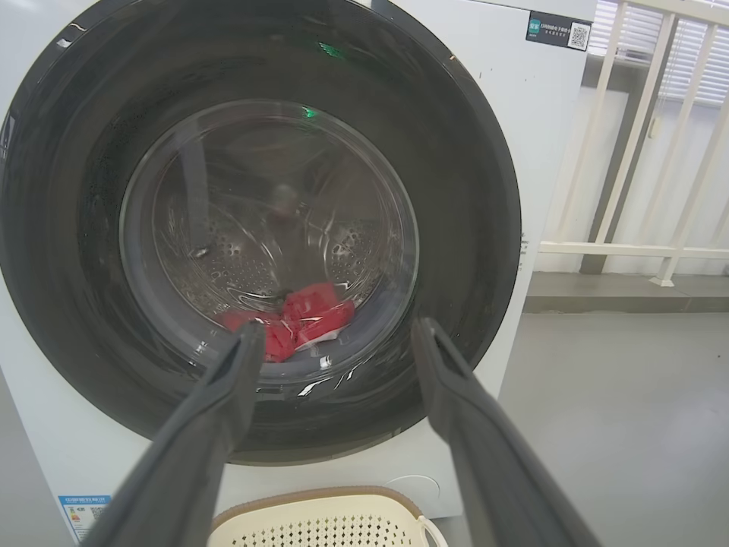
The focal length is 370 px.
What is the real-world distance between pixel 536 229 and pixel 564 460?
0.610 m

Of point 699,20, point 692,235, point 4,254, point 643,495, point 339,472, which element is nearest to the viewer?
point 4,254

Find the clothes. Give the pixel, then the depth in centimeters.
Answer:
[304, 316], 50.1 centimeters

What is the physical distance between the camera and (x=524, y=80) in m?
0.364

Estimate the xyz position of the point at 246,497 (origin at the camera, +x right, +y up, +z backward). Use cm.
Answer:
(-16.5, -31.4, -49.0)

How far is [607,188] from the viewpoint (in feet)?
5.162

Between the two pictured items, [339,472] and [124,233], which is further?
[339,472]

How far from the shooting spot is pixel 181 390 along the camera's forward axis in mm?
393

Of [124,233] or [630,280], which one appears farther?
[630,280]

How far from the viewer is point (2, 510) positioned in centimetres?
54.5

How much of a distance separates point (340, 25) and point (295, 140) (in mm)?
123

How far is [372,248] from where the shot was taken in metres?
0.458

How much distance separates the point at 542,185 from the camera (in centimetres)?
40.6

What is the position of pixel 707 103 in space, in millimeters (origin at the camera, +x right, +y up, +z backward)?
(1335, 664, -1441)

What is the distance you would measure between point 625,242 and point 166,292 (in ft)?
6.256

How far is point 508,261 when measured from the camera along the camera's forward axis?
373 mm

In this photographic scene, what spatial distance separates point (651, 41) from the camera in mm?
1341

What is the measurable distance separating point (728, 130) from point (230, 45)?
77.96 inches
